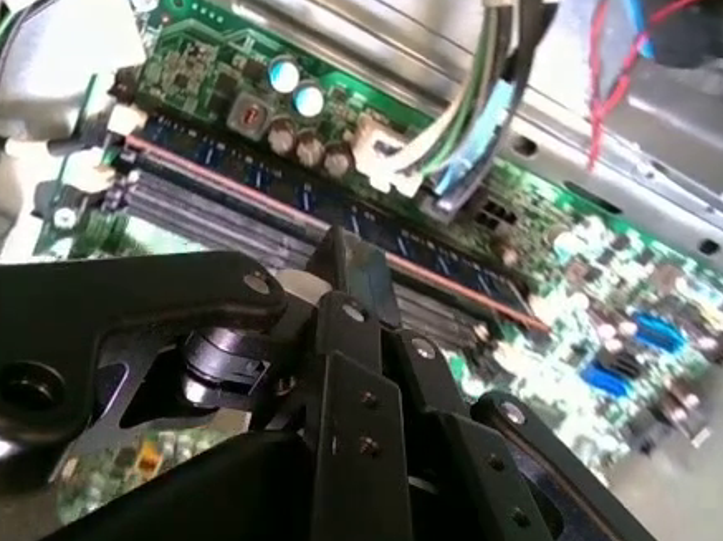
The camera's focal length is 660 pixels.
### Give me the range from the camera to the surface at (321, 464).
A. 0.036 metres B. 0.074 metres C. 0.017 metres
B

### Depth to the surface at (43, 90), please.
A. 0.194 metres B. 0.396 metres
A

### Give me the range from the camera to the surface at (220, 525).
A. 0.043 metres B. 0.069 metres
B

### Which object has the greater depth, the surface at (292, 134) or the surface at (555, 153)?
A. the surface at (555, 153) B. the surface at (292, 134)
A

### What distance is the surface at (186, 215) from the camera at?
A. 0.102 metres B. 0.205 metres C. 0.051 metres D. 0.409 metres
B

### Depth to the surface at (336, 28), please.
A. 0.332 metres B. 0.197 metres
B

